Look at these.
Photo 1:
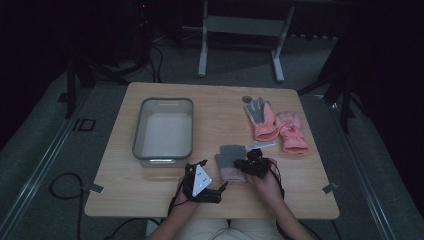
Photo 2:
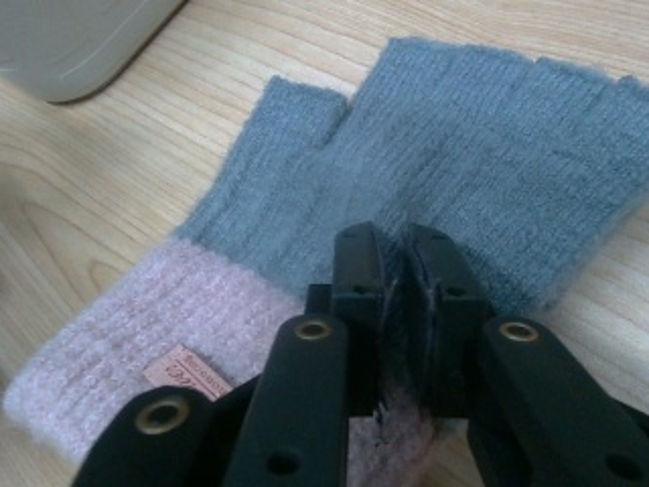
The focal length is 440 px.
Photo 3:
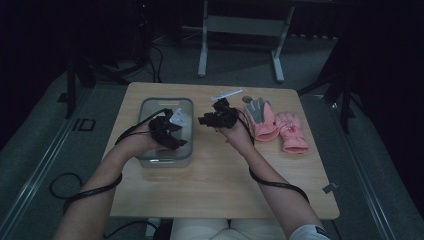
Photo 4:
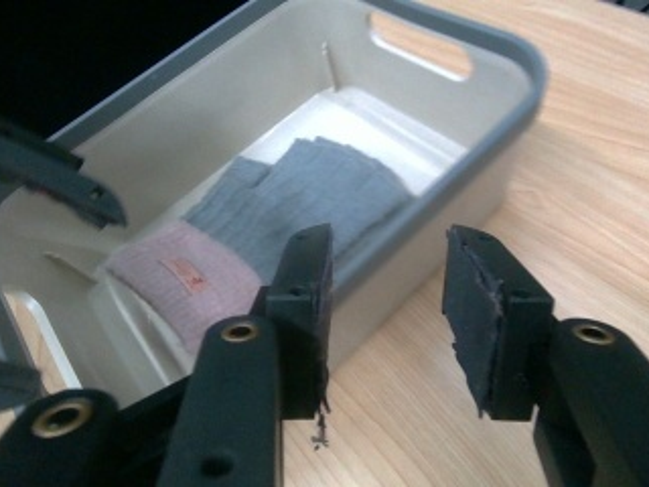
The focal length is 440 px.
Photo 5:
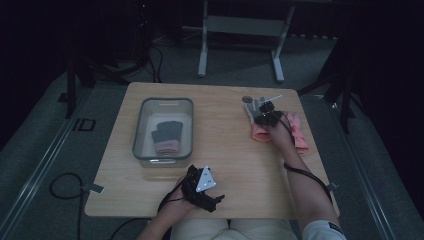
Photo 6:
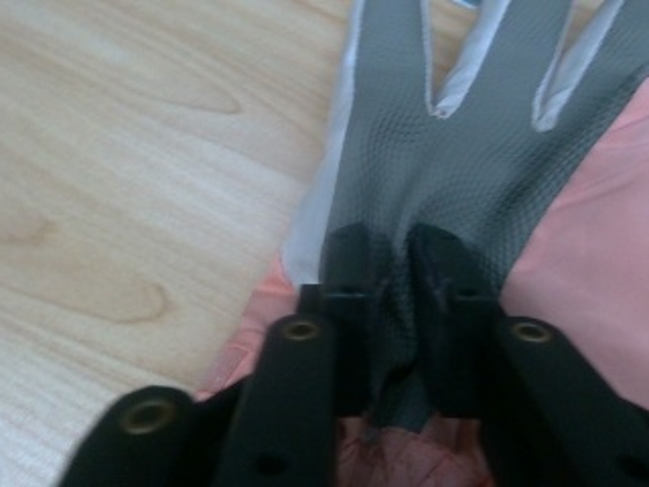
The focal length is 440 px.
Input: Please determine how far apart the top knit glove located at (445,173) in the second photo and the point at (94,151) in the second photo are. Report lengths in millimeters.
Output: 148
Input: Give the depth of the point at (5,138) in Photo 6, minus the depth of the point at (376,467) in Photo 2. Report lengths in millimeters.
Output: 56
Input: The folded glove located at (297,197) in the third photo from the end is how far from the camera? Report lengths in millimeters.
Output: 267
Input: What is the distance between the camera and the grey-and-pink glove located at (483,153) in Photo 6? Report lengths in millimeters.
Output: 121
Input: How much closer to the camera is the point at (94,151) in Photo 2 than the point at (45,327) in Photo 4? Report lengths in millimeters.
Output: 46
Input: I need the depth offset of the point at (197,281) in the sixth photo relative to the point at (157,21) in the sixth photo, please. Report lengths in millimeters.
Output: -29
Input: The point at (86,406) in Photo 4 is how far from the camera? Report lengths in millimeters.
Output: 59
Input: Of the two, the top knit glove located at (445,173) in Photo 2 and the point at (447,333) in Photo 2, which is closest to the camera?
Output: point at (447,333) in Photo 2
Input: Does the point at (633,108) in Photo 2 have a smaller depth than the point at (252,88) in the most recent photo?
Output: Yes.
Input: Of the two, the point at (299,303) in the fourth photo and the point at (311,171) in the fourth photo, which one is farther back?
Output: point at (311,171) in the fourth photo
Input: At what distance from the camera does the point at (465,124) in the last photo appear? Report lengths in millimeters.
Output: 125
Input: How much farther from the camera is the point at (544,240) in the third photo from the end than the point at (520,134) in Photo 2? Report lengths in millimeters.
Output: 144
